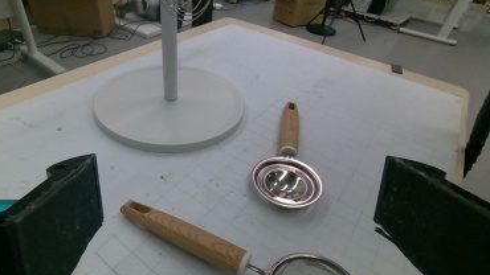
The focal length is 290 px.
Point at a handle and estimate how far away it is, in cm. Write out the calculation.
Position in the image: (201, 243)
Opposite edges: (179, 246), (190, 223)
Size in pixels = sqrt((190 - 179)^2 + (246 - 223)^2) = 25 px
Real size ≈ 2.0 cm
Distance = focal length * real size / size in pixels = 290 * 2.0 / 25 = 23.2 cm
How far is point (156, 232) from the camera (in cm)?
24.5
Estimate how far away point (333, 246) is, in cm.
25.9
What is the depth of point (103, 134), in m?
0.353
